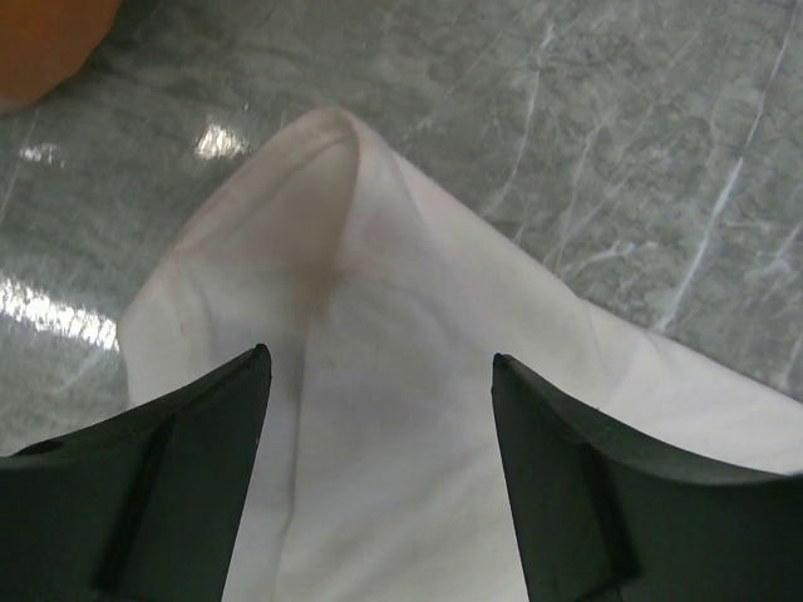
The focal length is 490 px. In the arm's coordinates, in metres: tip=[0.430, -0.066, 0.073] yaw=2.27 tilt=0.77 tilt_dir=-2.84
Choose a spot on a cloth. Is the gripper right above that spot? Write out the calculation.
Cloth: at (330, 256)
Going straight down, the gripper lands at: (337, 321)
Offset right in the image ≈ -0.002 m
Offset up in the image ≈ 0.028 m
Image right, in the arm's axes = (cos(yaw), sin(yaw)) = (cos(2.27), sin(2.27)) = (-0.644, 0.765)
Image up, in the arm's axes = (-sin(yaw), cos(yaw)) = (-0.765, -0.644)
Move = offset right × image right + offset up × image up = -0.002 × (-0.644, 0.765) + 0.028 × (-0.765, -0.644) = (-0.020, -0.020) m
Target = tip + move = (0.430, -0.066) + (-0.020, -0.020) = (0.410, -0.086) m
Distance to move = √((-0.020)² + (-0.020)²) = 0.028 m
Lined up (within 0.02 m)? 0.028 ≥ 0.02, so no
